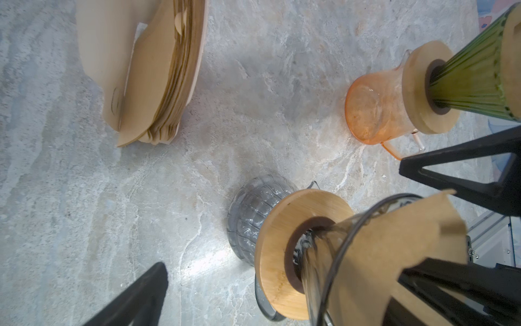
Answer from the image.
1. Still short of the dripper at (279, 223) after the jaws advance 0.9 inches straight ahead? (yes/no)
Yes.
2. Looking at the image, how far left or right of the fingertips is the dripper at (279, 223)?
About 0.7 inches to the right.
